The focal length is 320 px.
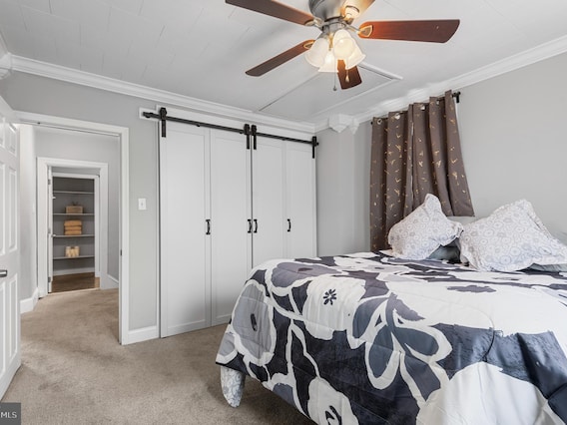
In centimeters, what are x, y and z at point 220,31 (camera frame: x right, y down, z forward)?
(-43, -121, 213)

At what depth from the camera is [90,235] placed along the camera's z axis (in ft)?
21.0

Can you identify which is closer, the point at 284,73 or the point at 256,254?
the point at 284,73

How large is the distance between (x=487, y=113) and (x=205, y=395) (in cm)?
309

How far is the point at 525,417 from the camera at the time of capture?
36.5 inches

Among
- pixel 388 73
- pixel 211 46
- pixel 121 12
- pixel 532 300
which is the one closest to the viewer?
pixel 532 300

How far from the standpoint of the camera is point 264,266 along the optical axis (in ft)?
6.58

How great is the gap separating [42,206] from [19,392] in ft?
11.2

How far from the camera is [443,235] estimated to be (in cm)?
242

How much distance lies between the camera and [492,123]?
8.96 feet

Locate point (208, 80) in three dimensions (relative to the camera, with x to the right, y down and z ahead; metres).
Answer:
(-0.69, -1.20, 2.88)

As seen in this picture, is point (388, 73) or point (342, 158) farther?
point (342, 158)

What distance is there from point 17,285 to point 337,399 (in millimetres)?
2521

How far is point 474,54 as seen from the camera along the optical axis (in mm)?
2504

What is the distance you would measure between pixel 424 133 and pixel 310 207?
169 centimetres

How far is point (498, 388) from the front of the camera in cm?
95

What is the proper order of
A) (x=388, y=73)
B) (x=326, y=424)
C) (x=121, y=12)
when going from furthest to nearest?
(x=388, y=73) → (x=121, y=12) → (x=326, y=424)

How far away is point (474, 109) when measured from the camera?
9.31 ft

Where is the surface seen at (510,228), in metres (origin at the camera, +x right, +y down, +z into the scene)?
(1.43, 0.10, 2.07)

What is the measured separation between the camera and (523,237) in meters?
2.01

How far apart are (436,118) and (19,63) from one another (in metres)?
3.54

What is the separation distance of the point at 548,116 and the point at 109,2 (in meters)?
3.06

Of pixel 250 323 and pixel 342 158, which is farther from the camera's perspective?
pixel 342 158
